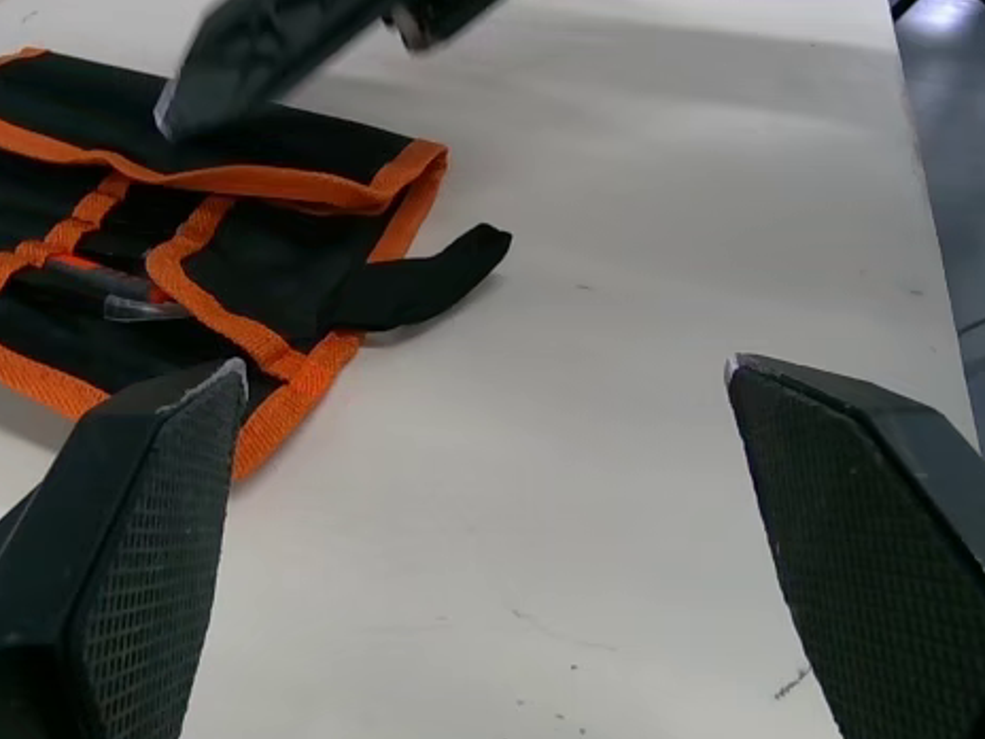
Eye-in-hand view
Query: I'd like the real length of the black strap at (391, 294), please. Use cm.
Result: approx. 5.3 centimeters
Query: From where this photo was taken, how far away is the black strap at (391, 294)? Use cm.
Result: approx. 22.2 centimeters
